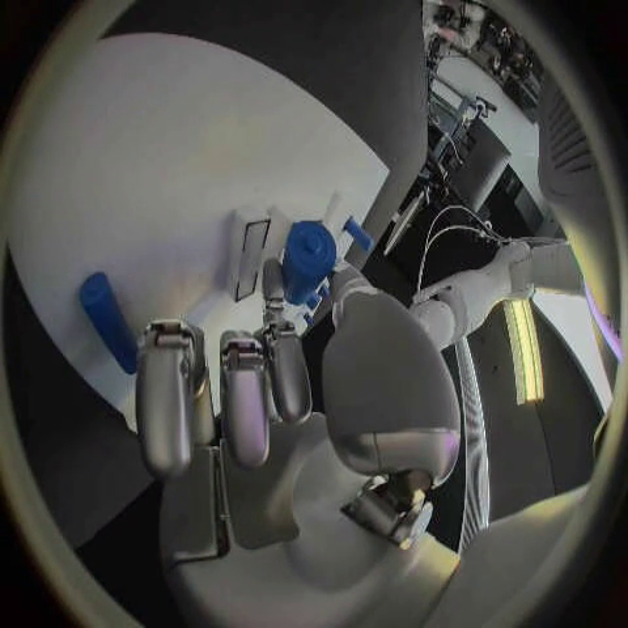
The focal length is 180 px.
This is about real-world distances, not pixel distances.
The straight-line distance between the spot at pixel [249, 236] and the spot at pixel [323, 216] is 103 millimetres.
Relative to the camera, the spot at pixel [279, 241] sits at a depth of 120 millimetres.
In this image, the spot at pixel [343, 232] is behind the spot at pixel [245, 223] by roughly 145 millimetres.
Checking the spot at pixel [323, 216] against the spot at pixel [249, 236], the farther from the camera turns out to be the spot at pixel [323, 216].
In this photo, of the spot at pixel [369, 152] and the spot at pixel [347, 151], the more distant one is the spot at pixel [369, 152].
